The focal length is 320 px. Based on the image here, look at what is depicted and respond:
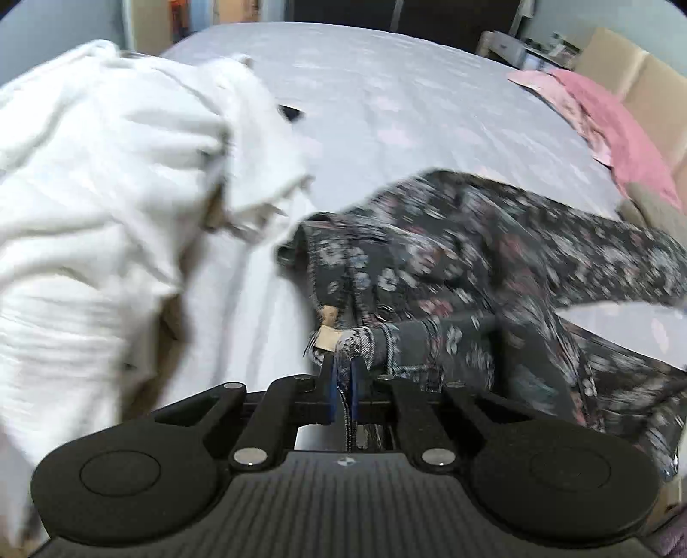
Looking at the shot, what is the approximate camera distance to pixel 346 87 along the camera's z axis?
23.12 inches

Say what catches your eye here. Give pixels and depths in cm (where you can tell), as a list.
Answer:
- pale grey patterned sheet [386,111]: 54.1 cm
- pink cloth [610,124]
- dark floral garment [472,266]
- tan label [329,332]

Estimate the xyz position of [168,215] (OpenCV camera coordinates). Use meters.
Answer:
(-0.125, -0.049, 0.195)

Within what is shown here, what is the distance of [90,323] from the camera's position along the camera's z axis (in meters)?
0.123

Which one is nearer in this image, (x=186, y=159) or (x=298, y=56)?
(x=186, y=159)

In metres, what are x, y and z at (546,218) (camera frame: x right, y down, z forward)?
(0.301, -0.103, 0.409)

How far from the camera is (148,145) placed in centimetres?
19.2

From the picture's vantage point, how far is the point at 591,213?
1.624ft

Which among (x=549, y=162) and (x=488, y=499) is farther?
(x=549, y=162)

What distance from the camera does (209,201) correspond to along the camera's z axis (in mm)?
264

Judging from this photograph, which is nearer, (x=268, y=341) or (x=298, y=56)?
(x=268, y=341)

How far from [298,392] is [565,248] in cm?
45.1

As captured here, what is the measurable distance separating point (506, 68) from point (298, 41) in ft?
3.202

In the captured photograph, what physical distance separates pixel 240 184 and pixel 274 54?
2.277 ft

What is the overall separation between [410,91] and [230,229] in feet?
1.922

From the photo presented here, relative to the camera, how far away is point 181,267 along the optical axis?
24.8cm

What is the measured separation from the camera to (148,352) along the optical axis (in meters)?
0.187

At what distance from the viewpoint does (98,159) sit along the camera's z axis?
0.508 feet
